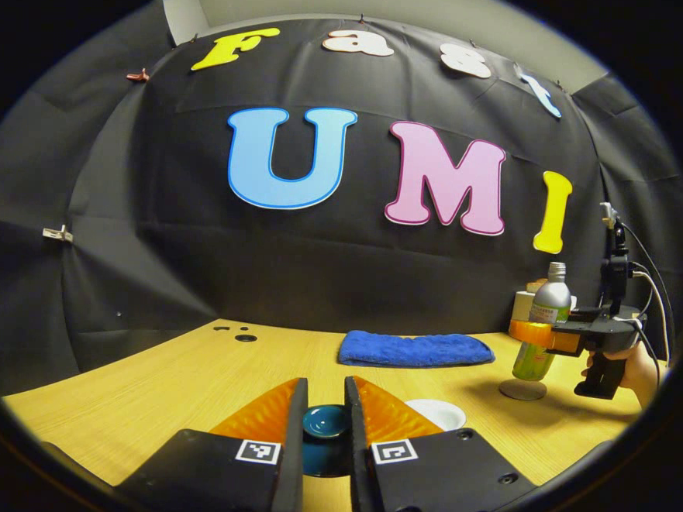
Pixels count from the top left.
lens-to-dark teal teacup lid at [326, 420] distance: 0.096 metres
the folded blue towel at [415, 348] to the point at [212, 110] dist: 0.898 metres
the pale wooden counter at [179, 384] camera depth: 0.248 metres
